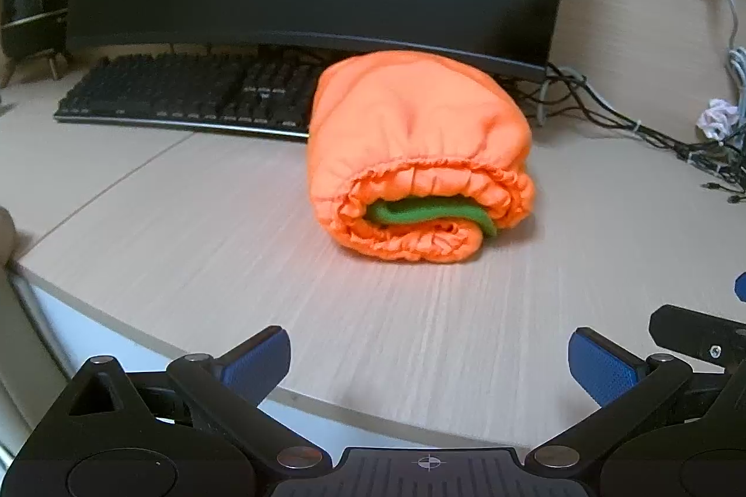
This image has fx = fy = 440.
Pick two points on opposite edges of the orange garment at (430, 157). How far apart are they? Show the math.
Real span ≈ 15.1 cm
Endpoints: (306, 157), (527, 157)
Apparent span = 527 − 306 = 221 px
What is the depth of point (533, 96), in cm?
61.6
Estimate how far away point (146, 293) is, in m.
0.234
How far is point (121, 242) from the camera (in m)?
0.267
